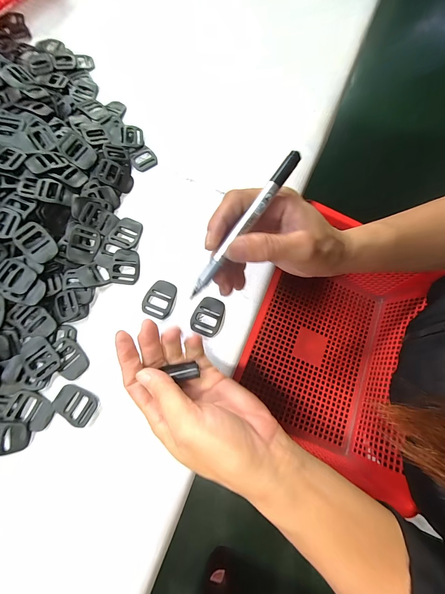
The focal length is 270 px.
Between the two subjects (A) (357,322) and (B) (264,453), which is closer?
(B) (264,453)

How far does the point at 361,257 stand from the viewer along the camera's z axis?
0.754 ft

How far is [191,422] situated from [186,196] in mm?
248

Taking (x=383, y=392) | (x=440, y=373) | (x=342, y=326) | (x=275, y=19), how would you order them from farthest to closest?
(x=275, y=19) → (x=342, y=326) → (x=383, y=392) → (x=440, y=373)

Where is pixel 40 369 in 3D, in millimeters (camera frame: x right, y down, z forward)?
(-166, 67, 250)

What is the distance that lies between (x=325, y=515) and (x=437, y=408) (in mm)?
106

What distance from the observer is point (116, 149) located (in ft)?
1.049

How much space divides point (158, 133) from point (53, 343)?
36.24 inches

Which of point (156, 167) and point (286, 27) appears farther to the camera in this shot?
point (286, 27)

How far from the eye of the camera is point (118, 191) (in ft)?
1.029

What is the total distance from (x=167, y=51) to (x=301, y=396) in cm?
88.3

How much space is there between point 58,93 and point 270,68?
2.235 feet

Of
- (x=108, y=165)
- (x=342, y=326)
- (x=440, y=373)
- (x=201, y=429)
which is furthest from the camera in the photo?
(x=342, y=326)

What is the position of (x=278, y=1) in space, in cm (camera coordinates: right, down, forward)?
(12.1, -63.5, 58.8)

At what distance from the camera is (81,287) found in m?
0.272

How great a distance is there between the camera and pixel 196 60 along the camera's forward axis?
0.733m

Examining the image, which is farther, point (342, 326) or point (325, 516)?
point (342, 326)

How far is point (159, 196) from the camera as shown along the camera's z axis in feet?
1.044

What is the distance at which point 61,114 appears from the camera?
1.094 feet

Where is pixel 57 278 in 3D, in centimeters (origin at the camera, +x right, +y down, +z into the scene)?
(-16.6, -1.8, 27.6)

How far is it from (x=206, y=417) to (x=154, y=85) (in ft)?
3.164

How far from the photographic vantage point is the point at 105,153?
30.9 centimetres

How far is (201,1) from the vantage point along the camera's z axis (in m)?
0.579
